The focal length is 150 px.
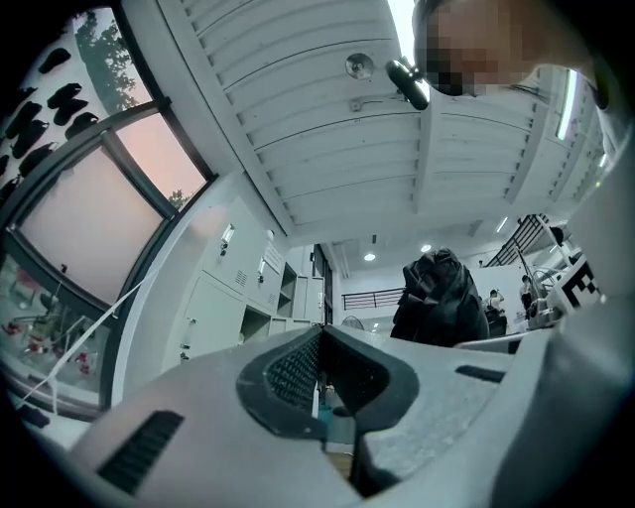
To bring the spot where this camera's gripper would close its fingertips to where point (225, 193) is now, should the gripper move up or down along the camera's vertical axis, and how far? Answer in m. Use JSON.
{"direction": "up", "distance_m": 0.581}

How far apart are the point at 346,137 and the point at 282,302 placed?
5.679ft

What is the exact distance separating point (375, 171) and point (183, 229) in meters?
1.92

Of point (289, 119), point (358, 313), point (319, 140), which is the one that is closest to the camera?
point (289, 119)

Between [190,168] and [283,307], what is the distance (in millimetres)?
1633

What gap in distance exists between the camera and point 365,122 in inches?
45.17

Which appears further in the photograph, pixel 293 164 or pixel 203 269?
pixel 293 164

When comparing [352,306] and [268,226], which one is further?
[352,306]

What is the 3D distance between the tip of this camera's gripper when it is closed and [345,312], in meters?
6.77

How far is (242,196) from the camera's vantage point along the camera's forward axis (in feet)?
4.58

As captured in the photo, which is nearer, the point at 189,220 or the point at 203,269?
the point at 203,269

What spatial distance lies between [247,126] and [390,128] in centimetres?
145.4

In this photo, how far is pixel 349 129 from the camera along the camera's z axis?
1221mm

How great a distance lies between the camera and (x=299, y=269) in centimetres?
257.6

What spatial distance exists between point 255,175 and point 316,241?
3.998 ft

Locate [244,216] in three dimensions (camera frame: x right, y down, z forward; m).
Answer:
(-0.401, -0.200, 0.766)

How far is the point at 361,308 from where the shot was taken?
20.457ft

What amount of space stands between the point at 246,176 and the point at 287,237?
3.438 ft

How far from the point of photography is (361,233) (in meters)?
2.07

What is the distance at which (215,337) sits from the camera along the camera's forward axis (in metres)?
0.48

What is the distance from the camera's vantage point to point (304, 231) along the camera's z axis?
223.2cm

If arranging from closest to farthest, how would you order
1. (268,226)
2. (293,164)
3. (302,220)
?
(293,164) → (268,226) → (302,220)

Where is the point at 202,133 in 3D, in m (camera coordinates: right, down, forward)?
(-1.065, -1.115, 0.963)

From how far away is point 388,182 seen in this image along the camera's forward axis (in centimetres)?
165.7

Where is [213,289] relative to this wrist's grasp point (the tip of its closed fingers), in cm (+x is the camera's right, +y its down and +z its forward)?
(-42.4, 9.2, 41.3)

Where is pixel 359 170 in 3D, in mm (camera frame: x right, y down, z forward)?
(488, -964, 1576)

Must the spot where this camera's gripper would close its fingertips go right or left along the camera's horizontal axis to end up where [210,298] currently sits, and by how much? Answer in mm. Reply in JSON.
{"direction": "left", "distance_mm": 424}
